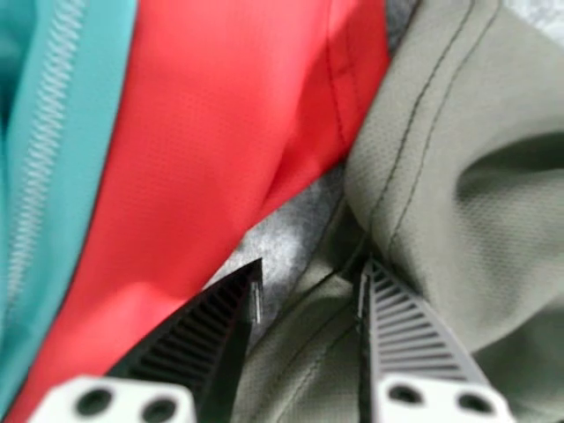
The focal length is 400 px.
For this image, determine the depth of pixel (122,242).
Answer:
11.6 cm
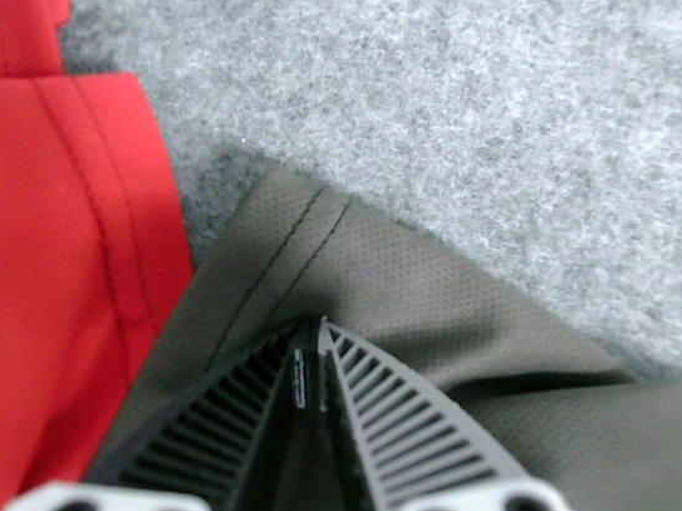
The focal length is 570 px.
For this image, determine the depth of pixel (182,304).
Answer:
13.1 cm
